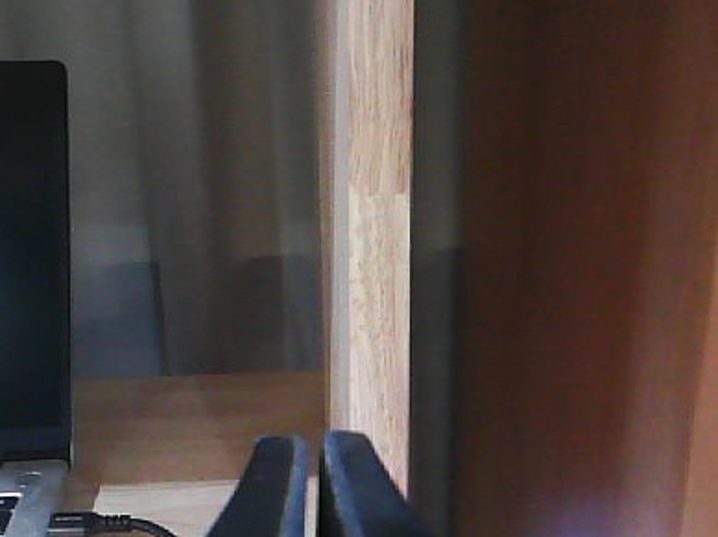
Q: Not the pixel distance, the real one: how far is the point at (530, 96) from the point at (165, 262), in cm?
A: Approximately 27.2cm.
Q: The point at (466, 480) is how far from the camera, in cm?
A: Approximately 74.2cm.
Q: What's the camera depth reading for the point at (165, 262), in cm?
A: Approximately 64.0cm.
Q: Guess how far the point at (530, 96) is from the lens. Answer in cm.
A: Approximately 56.7cm.
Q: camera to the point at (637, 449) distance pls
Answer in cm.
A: Approximately 38.5cm.
